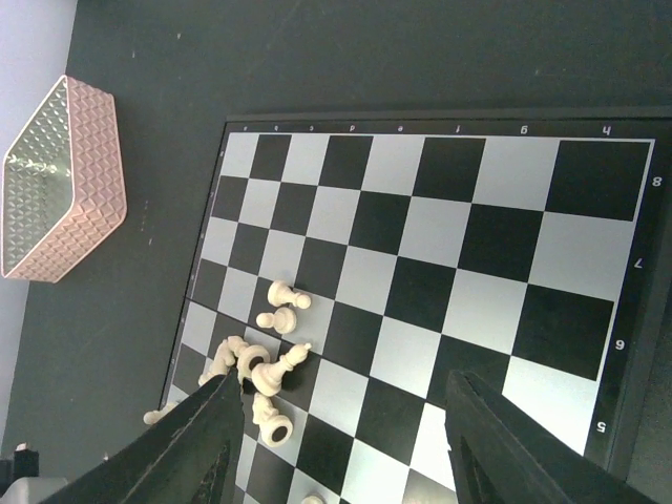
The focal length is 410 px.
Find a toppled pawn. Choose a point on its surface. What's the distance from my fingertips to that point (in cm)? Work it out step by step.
Where the fingertips would meet: at (343, 396), depth: about 9.6 cm
Toppled pawn: at (280, 294), depth: about 23.7 cm
Forward = object depth - fingertip depth = 23.7 - 9.6 = 14.1 cm
Right of the fingertips: about -3.2 cm
Down from the fingertips: about -1.0 cm
Distance = sqrt(forward^2 + right^2 + down^2) = sqrt(14.1^2 + (-3.2)^2 + (-1.0)^2) = 14.5 cm
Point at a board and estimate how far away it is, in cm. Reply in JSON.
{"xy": [484, 247], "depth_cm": 18.7}
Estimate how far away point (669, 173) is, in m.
0.15
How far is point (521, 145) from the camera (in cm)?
18.3
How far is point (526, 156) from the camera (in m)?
0.18
